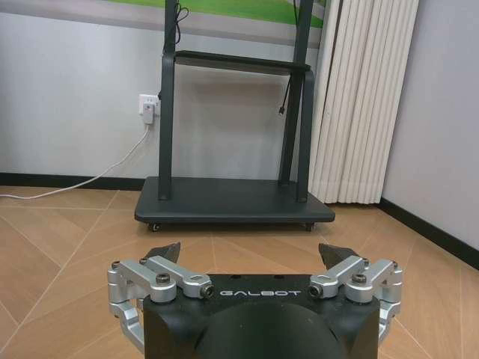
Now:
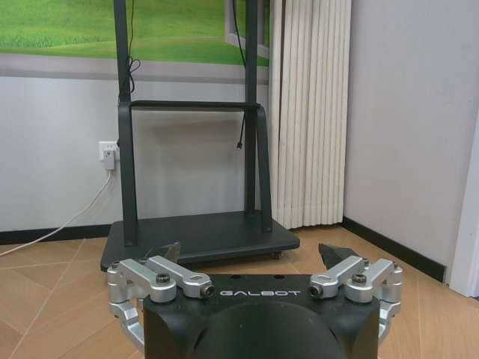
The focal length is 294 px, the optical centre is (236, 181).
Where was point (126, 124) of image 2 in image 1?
[168, 76]
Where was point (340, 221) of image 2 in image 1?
[378, 201]
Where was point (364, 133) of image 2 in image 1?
[419, 109]
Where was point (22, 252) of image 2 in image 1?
[61, 195]
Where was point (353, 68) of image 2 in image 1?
[418, 35]
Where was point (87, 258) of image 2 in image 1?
[122, 207]
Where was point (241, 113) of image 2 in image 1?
[287, 76]
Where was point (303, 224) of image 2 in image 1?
[338, 200]
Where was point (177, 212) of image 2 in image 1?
[210, 173]
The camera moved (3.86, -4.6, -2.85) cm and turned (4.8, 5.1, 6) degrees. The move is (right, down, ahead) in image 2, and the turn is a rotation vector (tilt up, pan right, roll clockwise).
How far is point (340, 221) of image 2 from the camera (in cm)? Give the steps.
Same point in image 1: (378, 201)
Lens distortion: small
With the camera's turn undone = (378, 201) rotated by (-4.8, -5.1, -6) degrees = (350, 211)
Parallax in x = 350 - 340 = 10 px
Pixels from centre = 350 - 236 = 114 px
Depth = (focal length * move right - pixels from centre * move ahead) / parallax = (294 * 3.86 - 114 * (-2.85)) / 10 = (1134.84 - (-324.9)) / 10 = 1459.74 / 10 = 146.0 cm
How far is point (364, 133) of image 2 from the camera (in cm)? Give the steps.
Same point in image 1: (419, 109)
Lens distortion: small
With the camera's turn undone = (419, 109) rotated by (-4.8, -5.1, -6) degrees = (375, 121)
Parallax in y = 121 - 133 = -12 px
Pixels from centre = 121 - 181 = -60 px
Depth = (focal length * move down - pixels from centre * move ahead) / parallax = (294 * (-4.6) - (-60) * (-2.85)) / (-12) = (-1352.4 - 171) / (-12) = -1523.4 / (-12) = 127.0 cm
